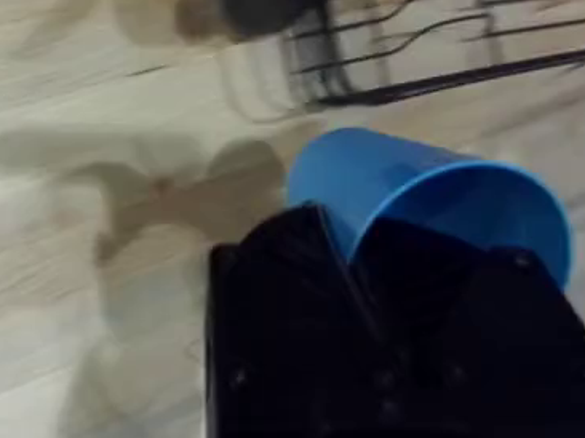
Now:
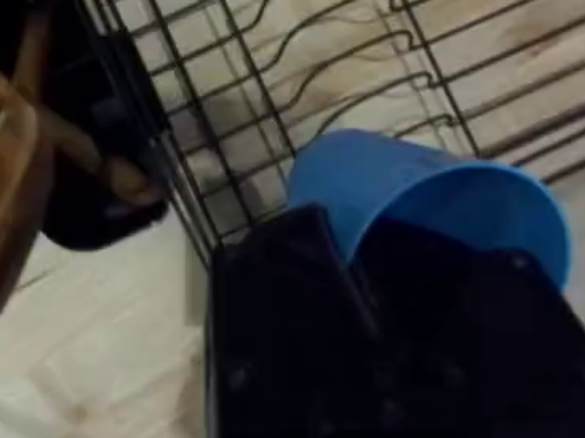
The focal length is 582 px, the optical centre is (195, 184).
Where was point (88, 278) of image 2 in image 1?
[196, 79]
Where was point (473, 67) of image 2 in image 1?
[502, 3]
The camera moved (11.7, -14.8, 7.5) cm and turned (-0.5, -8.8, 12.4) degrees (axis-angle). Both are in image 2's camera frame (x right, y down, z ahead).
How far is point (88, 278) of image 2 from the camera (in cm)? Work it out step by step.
Same point in image 1: (196, 79)
Lens distortion: small
Corrected for the turn = (196, 79) rotated by (0.5, 8.8, -12.4) degrees = (262, 65)
Disparity in y = 65 − 278 = -213 px
Pixels from centre = 65 − 184 = -119 px
Depth = (focal length × move down − pixels from centre × move ahead) ÷ disparity = (582 × (-14.8) − (-119) × 7.5) ÷ (-213) = (-8613.6 − (-892.5)) ÷ (-213) = -7721.1 ÷ (-213) = 36.2 cm
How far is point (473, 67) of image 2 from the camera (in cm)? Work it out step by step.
Same point in image 1: (502, 3)
Lens distortion: small
Corrected for the turn = (502, 3) rotated by (0.5, 8.8, -12.4) degrees = (574, -98)
Disparity in y = -98 − 67 = -165 px
Pixels from centre = -98 − 184 = -282 px
Depth = (focal length × move down − pixels from centre × move ahead) ÷ disparity = (582 × (-14.8) − (-282) × 7.5) ÷ (-165) = (-8613.6 − (-2115)) ÷ (-165) = -6498.6 ÷ (-165) = 39.4 cm
